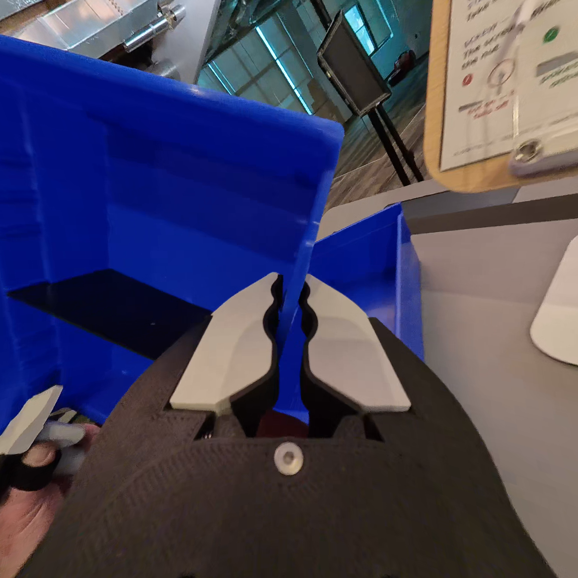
- What depth would a depth sensor at the camera report for the divider @ (109, 306)?
- roughly 19.1cm
- Give me the range from the camera to the printed sheet @ (469, 94).
- roughly 17.6cm
- How far away from the viewer does the spot at (128, 51) sit?
- roughly 285.1cm
- I need to know which is nearer the camera, the grey table @ (500, 406) or the spot at (58, 124).
- the spot at (58, 124)
